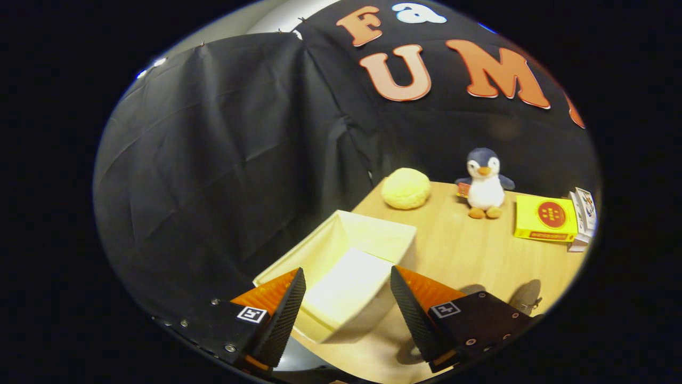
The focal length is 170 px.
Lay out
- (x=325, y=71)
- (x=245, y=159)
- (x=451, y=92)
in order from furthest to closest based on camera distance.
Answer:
(x=325, y=71) > (x=245, y=159) > (x=451, y=92)

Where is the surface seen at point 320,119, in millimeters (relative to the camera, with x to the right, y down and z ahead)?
(-139, -484, 837)

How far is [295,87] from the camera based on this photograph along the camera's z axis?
705 mm

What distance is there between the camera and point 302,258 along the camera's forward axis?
1.216 feet

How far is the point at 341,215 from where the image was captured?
411 mm

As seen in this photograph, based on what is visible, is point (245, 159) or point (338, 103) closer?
point (245, 159)

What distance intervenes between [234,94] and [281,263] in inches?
30.67

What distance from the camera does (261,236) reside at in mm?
710

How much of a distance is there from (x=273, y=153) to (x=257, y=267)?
611 millimetres

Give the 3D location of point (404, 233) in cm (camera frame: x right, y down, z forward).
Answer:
(10.7, 7.2, 30.4)

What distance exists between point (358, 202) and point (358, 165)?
0.263 meters

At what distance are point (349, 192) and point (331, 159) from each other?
0.255m

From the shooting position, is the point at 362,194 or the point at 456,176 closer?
the point at 456,176

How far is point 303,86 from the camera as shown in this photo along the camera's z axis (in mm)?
737

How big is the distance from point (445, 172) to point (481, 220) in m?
0.391

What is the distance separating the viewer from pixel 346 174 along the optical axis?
0.979 meters

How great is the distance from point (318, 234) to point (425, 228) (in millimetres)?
313

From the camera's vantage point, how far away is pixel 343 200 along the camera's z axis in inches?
40.13

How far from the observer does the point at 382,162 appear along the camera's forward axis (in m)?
0.989

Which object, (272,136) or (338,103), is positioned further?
(338,103)

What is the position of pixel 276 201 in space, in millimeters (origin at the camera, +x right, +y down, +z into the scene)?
(-318, 12, 747)

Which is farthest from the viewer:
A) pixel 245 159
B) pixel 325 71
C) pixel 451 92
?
pixel 325 71

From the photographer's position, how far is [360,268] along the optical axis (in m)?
0.419
